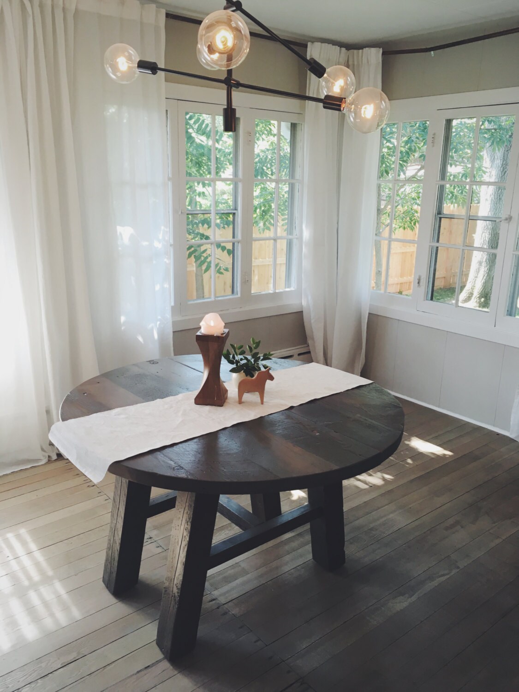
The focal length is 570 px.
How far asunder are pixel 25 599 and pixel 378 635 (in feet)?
4.44

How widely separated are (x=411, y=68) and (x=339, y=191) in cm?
97

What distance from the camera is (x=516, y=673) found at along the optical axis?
192cm

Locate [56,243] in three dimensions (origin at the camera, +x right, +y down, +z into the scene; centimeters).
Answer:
(-110, -55, 306)

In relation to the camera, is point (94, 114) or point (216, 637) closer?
point (216, 637)

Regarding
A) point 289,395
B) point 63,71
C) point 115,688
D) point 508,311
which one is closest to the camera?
point 115,688

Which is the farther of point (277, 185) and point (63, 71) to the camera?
point (277, 185)

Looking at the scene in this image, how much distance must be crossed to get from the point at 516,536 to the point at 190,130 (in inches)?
118

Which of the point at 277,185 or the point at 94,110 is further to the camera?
the point at 277,185

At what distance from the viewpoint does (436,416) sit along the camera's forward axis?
405 centimetres

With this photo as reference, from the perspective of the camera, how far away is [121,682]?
1.83 m

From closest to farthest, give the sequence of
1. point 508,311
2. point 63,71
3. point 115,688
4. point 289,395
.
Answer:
point 115,688
point 289,395
point 63,71
point 508,311

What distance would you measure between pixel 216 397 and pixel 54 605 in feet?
3.34

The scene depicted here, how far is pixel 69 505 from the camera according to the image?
2844 mm

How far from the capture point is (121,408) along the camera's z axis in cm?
210

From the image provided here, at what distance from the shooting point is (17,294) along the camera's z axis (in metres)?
3.02

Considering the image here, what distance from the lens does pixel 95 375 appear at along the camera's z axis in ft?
10.8

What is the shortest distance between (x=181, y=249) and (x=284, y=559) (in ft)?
6.95

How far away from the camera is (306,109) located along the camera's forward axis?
4152mm

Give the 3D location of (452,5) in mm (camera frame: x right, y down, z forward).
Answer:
(1099, -1938, 3230)

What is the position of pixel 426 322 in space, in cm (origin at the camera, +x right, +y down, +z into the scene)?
(122, -17, 413)

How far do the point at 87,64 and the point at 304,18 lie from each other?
1.39 m

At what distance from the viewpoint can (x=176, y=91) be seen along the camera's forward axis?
351 cm
